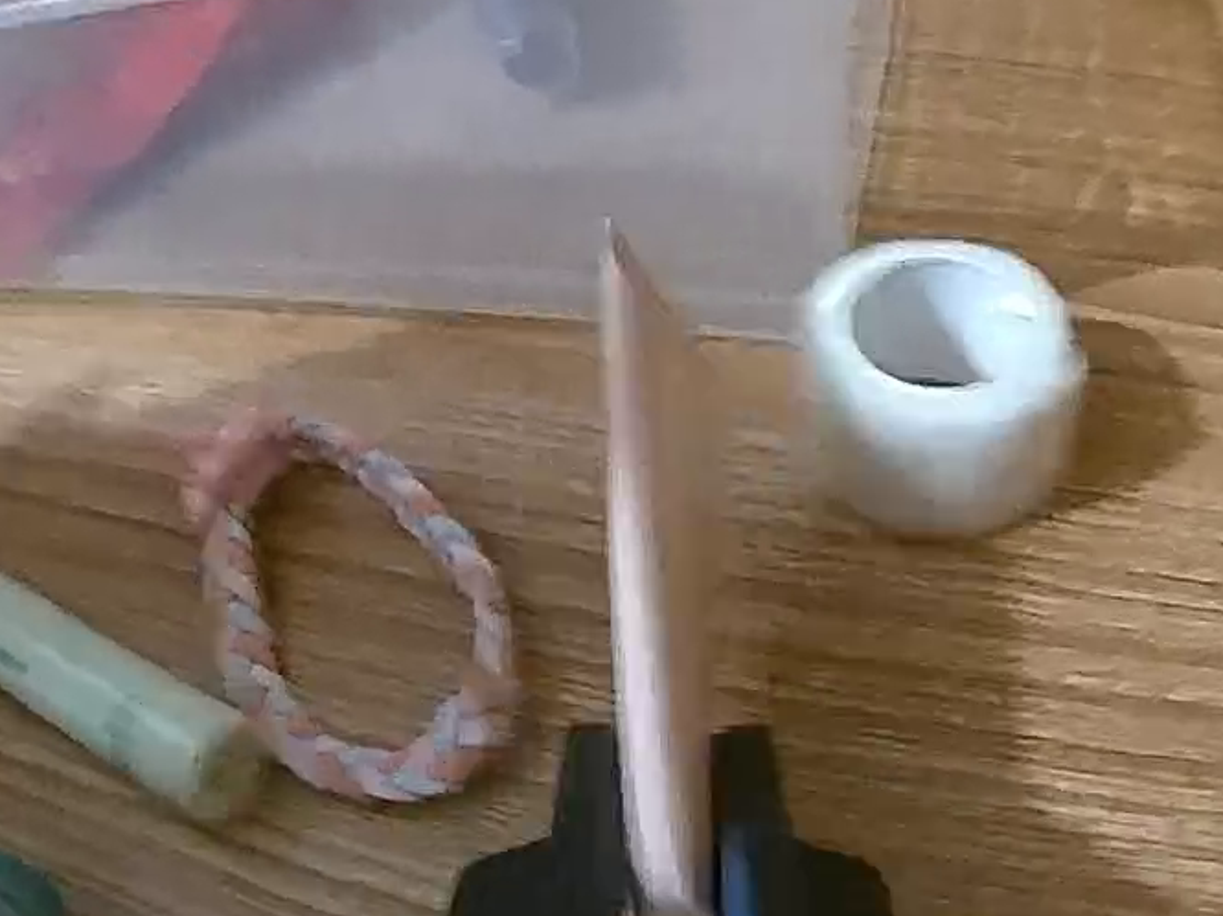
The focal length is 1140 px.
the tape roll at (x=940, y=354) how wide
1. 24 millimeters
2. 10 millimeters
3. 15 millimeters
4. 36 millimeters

4.

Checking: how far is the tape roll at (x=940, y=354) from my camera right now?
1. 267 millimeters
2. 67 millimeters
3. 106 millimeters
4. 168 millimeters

4.

